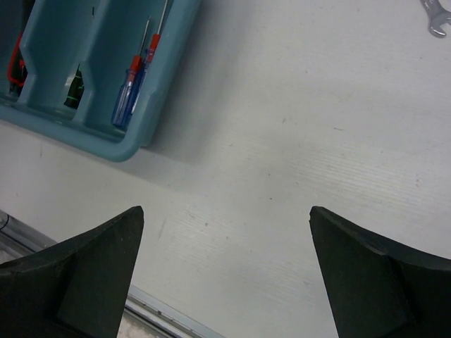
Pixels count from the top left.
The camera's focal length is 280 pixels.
Input: Please find the distance between the silver wrench located at [439, 15] and the gripper's fingertips.
Output: 33.4 cm
